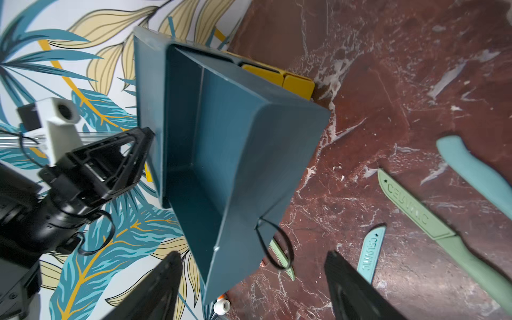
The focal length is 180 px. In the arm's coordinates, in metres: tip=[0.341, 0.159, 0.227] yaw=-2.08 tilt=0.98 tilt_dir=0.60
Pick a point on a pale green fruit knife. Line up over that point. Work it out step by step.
Pale green fruit knife: at (463, 259)
Where the gripper would land: (390, 192)
Gap right in the picture ≈ 0.061 m
Gap up in the picture ≈ -0.052 m
Picture right, in the arm's axes = (cos(yaw), sin(yaw)) = (cos(-2.08), sin(-2.08)) = (-0.487, -0.873)
Picture up, in the arm's axes = (-sin(yaw), cos(yaw)) = (0.873, -0.487)
Move = gap right × picture right + gap up × picture up = 0.061 × (-0.487, -0.873) + (-0.052) × (0.873, -0.487) = (-0.075, -0.028) m
Goal = tip + move = (0.341, 0.159) + (-0.075, -0.028) = (0.266, 0.131) m
Distance to move = √((-0.075)² + (-0.028)²) = 0.080 m
Already lined up (within 0.02 m)? 0.080 ≥ 0.02, so no
